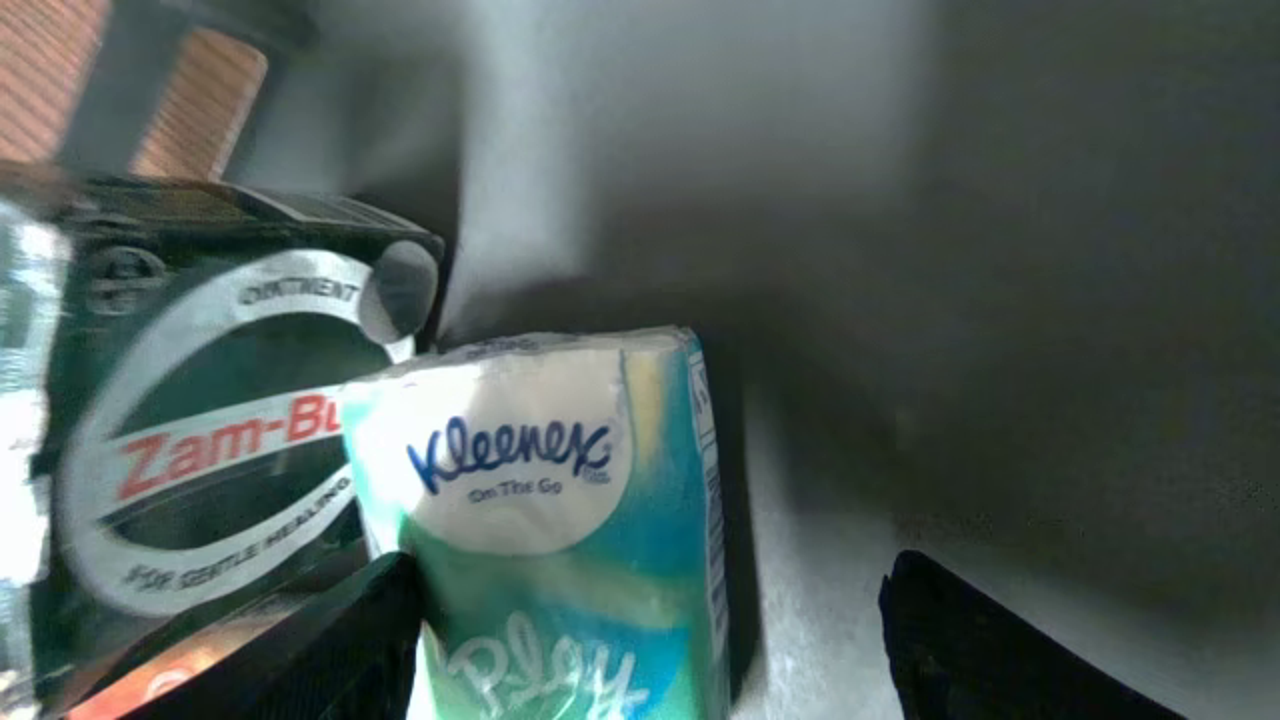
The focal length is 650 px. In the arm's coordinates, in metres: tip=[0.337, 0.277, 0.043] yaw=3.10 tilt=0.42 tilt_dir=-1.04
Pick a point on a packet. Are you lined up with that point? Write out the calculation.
Packet: pixel (531, 439)
Going straight down, the gripper lands at: (638, 590)
Offset right in the picture ≈ -0.010 m
Offset up in the picture ≈ 0.026 m
Picture right, in the arm's axes = (cos(yaw), sin(yaw)) = (cos(3.10), sin(3.10)) = (-0.999, 0.042)
Picture up, in the arm's axes = (-sin(yaw), cos(yaw)) = (-0.042, -0.999)
Move = offset right · picture right + offset up · picture up = -0.010 · (-0.999, 0.042) + 0.026 · (-0.042, -0.999) = (0.009, -0.026) m
New position = tip + move = (0.337, 0.277) + (0.009, -0.026) = (0.346, 0.251) m
Length of the move = √(0.009² + (-0.026)²) = 0.028 m
Lined up (within 0.02 m)? 0.028 ≥ 0.02, so no
